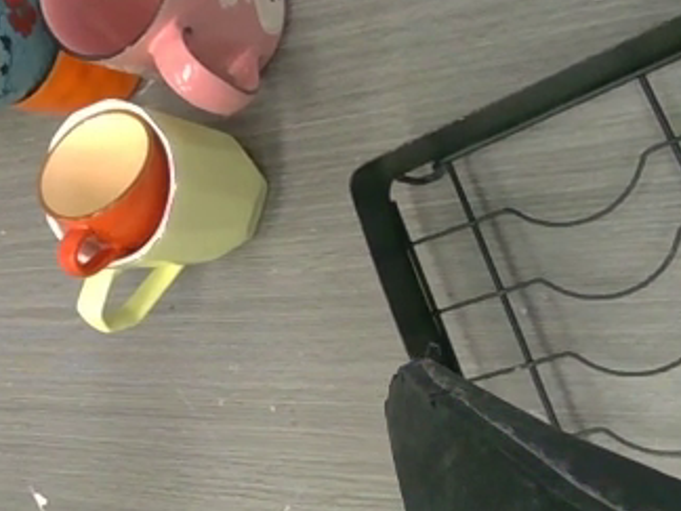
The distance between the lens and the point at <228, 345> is 53 cm.
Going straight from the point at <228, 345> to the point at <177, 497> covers 10 cm.
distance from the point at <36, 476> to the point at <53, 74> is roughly 28 cm
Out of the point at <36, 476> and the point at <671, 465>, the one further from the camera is the point at <36, 476>.
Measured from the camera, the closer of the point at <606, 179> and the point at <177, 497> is the point at <606, 179>.
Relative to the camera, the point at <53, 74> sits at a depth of 49 cm.
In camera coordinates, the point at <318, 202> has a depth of 51 cm.
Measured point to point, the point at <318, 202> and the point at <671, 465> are 21 cm apart.
